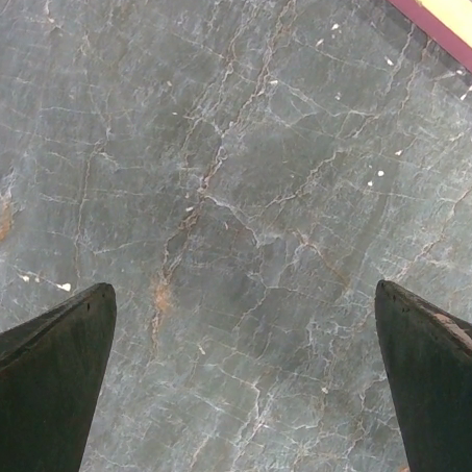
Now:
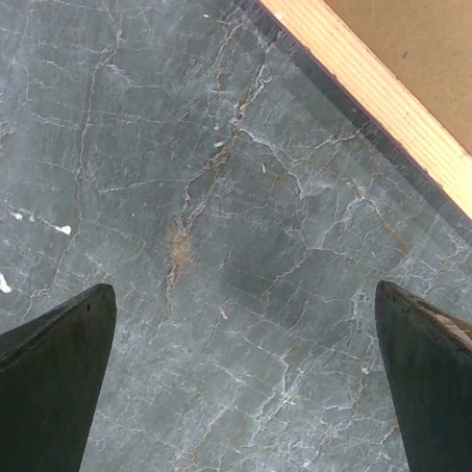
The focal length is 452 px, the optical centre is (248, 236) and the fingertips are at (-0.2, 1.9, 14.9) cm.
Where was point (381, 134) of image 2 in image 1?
[315, 193]
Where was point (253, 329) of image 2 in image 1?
[227, 361]
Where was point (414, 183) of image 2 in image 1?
[345, 228]
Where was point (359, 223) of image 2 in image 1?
[306, 264]
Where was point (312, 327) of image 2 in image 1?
[276, 355]
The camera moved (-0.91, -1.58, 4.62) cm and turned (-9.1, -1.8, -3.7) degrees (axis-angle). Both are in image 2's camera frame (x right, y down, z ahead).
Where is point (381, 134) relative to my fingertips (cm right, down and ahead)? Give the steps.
In image 1: (315, 193)
Lens distortion: small
Corrected for the turn = (315, 193) rotated by (9.1, 1.8, 3.7) degrees = (337, 124)
Shift in x = 337 - 381 = -44 px
Pixels from centre = 337 - 248 = 89 px
Depth = (focal length × move right - pixels from centre × move ahead) / shift = (452 × (-0.91) - 89 × 4.62) / (-44) = (-411.32 - 411.18) / (-44) = -822.5 / (-44) = 18.7 cm
Right of the camera = (x - centre x) × depth / focal length = (381 - 248) × 18.7 / 452 = 5.5 cm
Down from the camera = (y - centre y) × depth / focal length = (134 - 236) × 18.7 / 452 = -4.2 cm
Offset = (right, down, depth) - fingertips = (5.5, -4.2, 18.7) - (-0.2, 1.9, 14.9) = (5.7, -6.1, 3.8) cm
Between the fingers? no
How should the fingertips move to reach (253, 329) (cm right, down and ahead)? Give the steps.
In image 1: (227, 361)
Lens distortion: small
Corrected for the turn = (227, 361) rotated by (9.1, 1.8, 3.7) degrees = (236, 285)
Shift in y = 285 - 329 = -44 px
Pixels from centre = 285 - 236 = 49 px
Depth = (focal length × move down - pixels from centre × move ahead) / shift = (452 × (-1.58) - 49 × 4.62) / (-44) = (-714.16 - 226.38) / (-44) = -940.54 / (-44) = 21.4 cm
Right of the camera = (x - centre x) × depth / focal length = (253 - 248) × 21.4 / 452 = 0.2 cm
Down from the camera = (y - centre y) × depth / focal length = (329 - 236) × 21.4 / 452 = 4.4 cm
Offset = (right, down, depth) - fingertips = (0.2, 4.4, 21.4) - (-0.2, 1.9, 14.9) = (0.4, 2.5, 6.5) cm
Between the fingers? no
